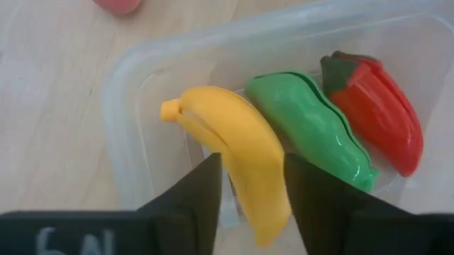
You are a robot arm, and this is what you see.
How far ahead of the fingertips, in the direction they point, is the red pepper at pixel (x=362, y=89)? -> 2.1 centimeters
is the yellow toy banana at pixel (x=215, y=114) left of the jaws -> yes
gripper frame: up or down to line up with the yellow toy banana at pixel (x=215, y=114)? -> up
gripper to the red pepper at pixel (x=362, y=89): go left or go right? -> right
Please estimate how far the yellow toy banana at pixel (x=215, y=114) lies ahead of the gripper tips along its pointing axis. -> 1.2 centimeters
